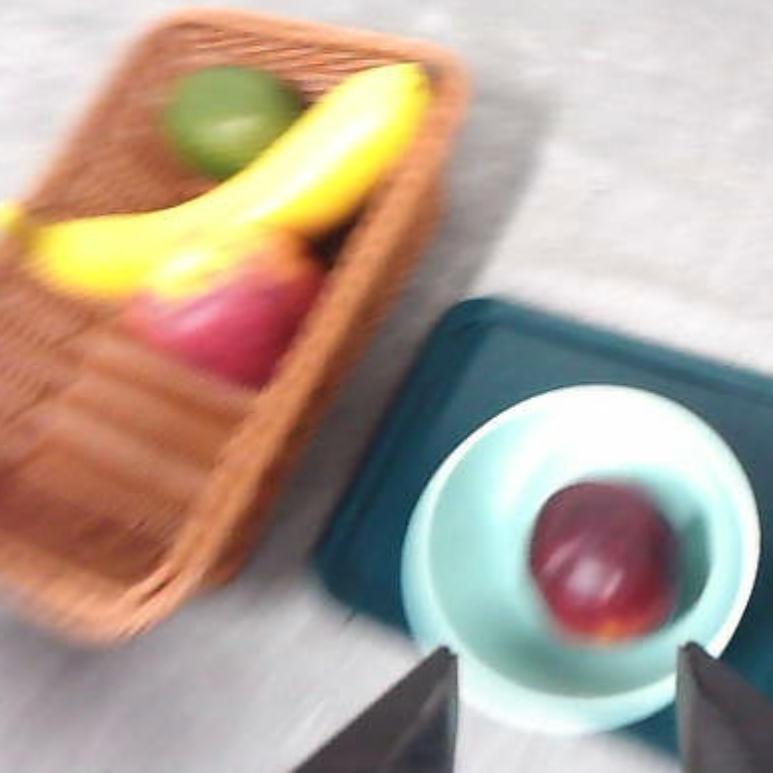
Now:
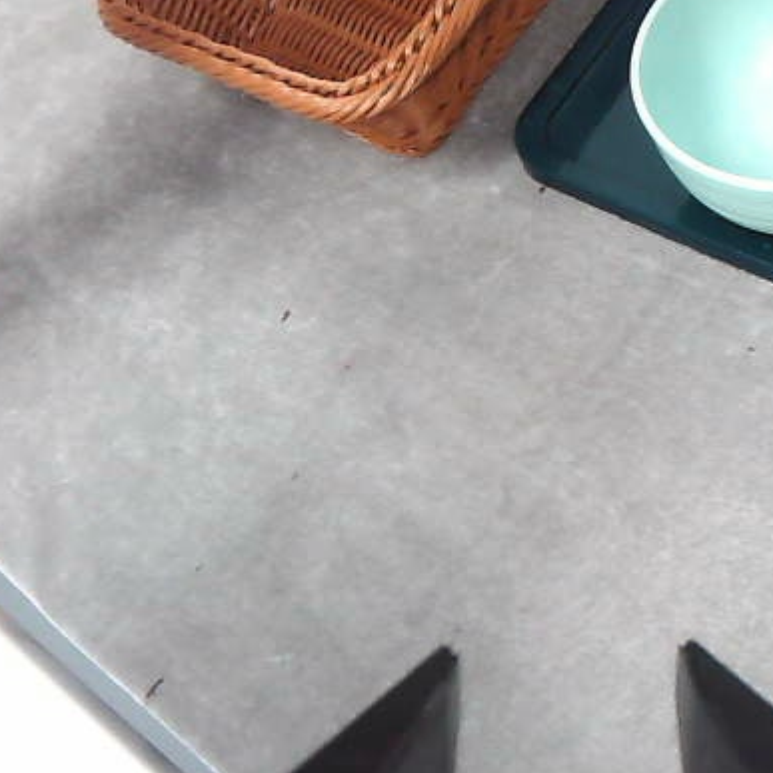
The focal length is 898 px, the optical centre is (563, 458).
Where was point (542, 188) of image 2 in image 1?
[349, 618]
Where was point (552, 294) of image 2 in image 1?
hidden
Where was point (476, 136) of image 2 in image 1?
[275, 562]
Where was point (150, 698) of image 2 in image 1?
out of view
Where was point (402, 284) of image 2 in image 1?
[212, 745]
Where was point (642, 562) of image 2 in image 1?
out of view
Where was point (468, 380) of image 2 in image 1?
out of view
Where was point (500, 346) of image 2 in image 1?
out of view
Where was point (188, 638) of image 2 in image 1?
out of view
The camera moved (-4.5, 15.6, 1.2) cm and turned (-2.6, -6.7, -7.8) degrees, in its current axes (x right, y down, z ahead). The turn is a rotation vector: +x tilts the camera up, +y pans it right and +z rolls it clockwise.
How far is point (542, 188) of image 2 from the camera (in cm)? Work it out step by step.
Match in image 1: (349, 618)
Lens distortion: small
Corrected for the turn = (349, 618) rotated by (2.6, 6.7, 7.8) degrees = (442, 551)
Shift in y = 551 - 188 = 363 px
Pixels from centre = 551 - 458 = 93 px
Depth = (focal length * move down - pixels from centre * move ahead) / shift = (898 * 15.6 - 93 * 1.2) / 363 = (14008.8 - 111.6) / 363 = 13897.2 / 363 = 38.3 cm
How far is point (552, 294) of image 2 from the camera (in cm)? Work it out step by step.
Match in image 1: hidden, so can't triangulate
Depth by eye ~ 35.5 cm
